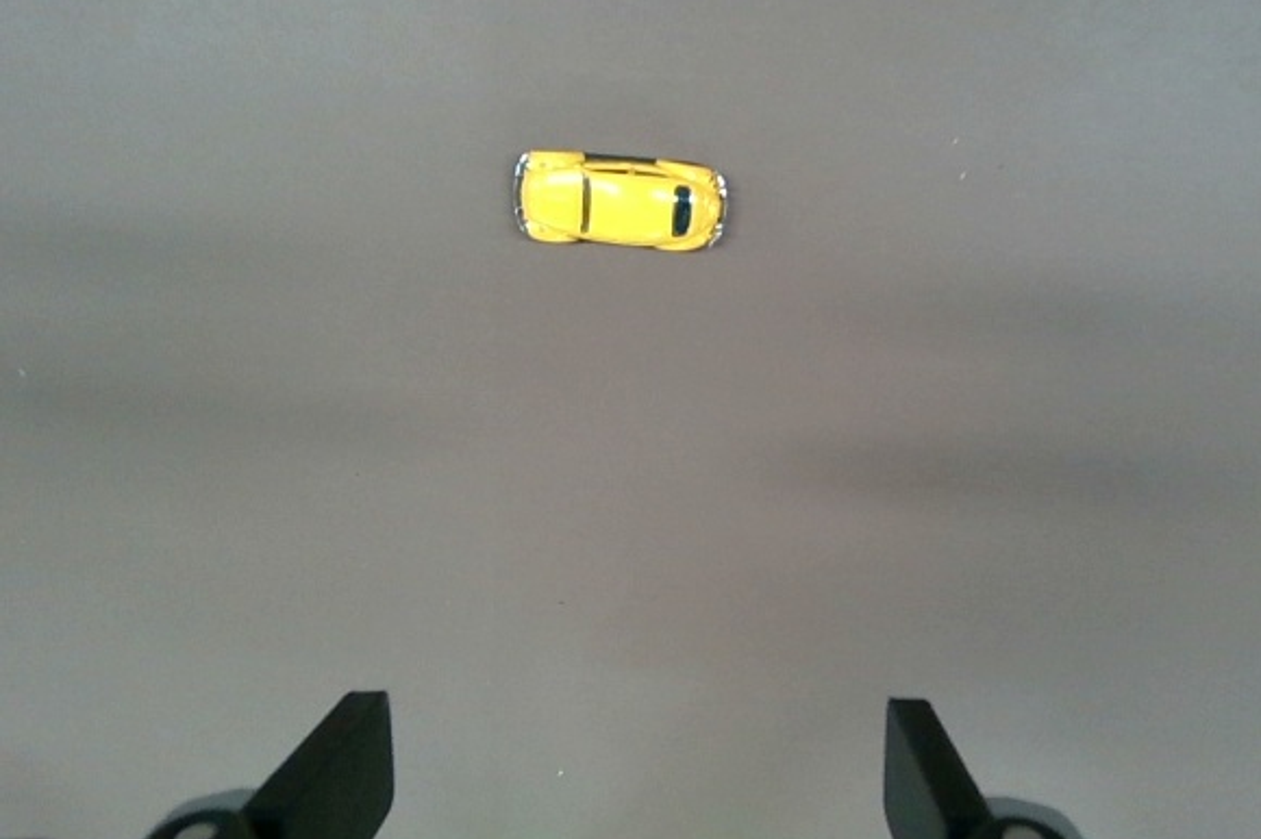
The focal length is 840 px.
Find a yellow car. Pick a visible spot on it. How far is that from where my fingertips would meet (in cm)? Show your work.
Where the fingertips would meet: at (645, 716), depth: about 16.4 cm
Yellow car: at (601, 198), depth: about 42.4 cm
Forward = object depth - fingertip depth = 42.4 - 16.4 = 26.0 cm
Right of the fingertips: about -4.0 cm
Down from the fingertips: about -16.6 cm
Total distance = sqrt(forward^2 + right^2 + down^2) = sqrt(26.0^2 + (-4.0)^2 + (-16.6)^2) = 31.1 cm
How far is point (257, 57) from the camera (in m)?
0.43
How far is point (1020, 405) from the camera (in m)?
0.50
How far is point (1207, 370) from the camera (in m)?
0.49
